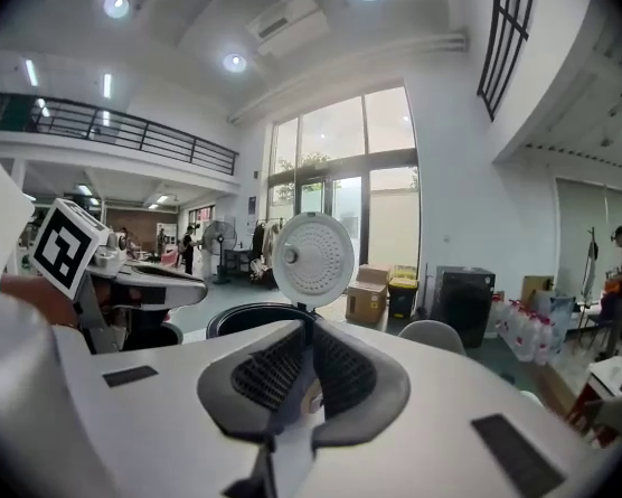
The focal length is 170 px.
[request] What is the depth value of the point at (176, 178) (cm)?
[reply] 374cm
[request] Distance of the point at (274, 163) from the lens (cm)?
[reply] 494cm
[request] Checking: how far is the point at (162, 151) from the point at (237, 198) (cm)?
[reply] 278cm
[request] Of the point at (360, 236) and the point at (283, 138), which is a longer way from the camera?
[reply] the point at (283, 138)
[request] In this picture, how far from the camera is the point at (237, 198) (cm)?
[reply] 541cm
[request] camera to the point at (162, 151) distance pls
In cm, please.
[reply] 343cm
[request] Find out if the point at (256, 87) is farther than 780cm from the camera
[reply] no
